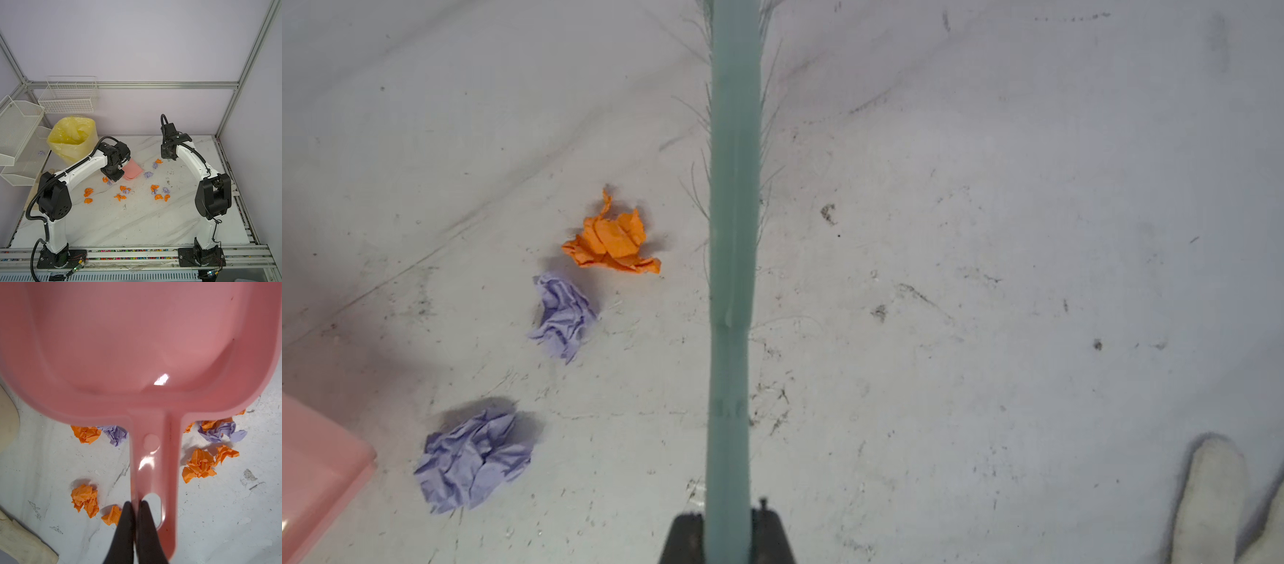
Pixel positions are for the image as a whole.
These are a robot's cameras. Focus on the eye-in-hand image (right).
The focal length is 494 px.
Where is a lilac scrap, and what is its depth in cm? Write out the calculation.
Location: (472, 458)
Endpoints: (457, 424), (491, 493)
Span in pixels = √((491 − 457)² + (493 − 424)²) = 77 px
Physical span ≈ 3.5 cm
Depth = focal length × physical span / span in pixels = 494 × 3.5 / 77 = 22.5 cm
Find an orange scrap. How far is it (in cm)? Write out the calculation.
Location: (612, 243)
Endpoints: (584, 219), (657, 274)
Span in pixels = √((657 − 584)² + (274 − 219)²) = 91 px
Physical span ≈ 4.5 cm
Depth = focal length × physical span / span in pixels = 494 × 4.5 / 91 = 24.4 cm
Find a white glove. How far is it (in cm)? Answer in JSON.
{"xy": [1279, 560], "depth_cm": 25.6}
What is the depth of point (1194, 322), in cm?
26.9
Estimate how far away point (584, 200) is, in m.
0.258
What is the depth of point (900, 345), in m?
0.261
